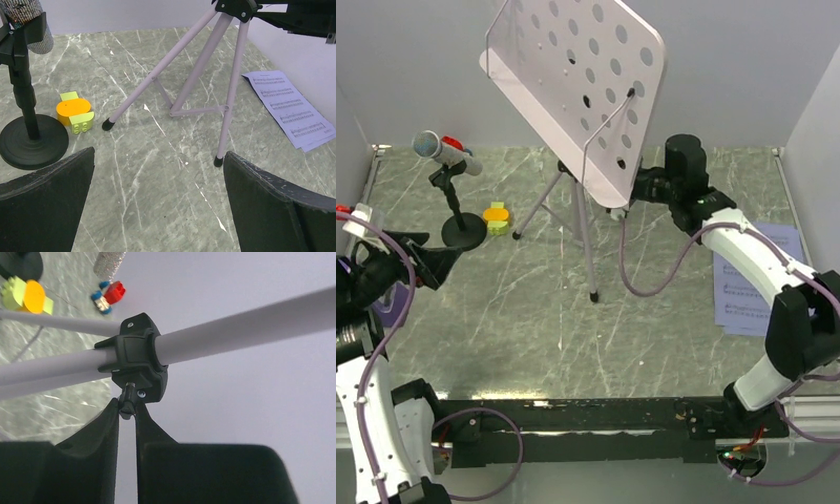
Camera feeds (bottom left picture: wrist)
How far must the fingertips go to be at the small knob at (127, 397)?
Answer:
12 millimetres
